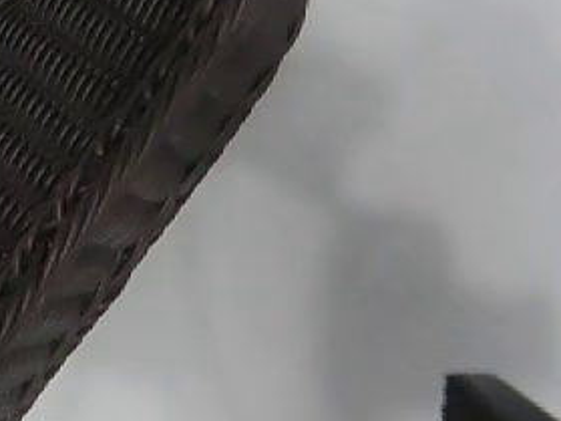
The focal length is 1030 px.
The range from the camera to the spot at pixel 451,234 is three hundred twenty-nine millimetres.
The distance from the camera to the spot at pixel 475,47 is three hundred forty-two millimetres.
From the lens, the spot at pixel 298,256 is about three hundred forty-six millimetres away.
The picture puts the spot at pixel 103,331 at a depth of three hundred sixty-four millimetres.
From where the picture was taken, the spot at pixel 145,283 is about three hundred sixty-three millimetres away.
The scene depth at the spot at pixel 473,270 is three hundred twenty-four millimetres.
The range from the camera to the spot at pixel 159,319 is three hundred fifty-nine millimetres.
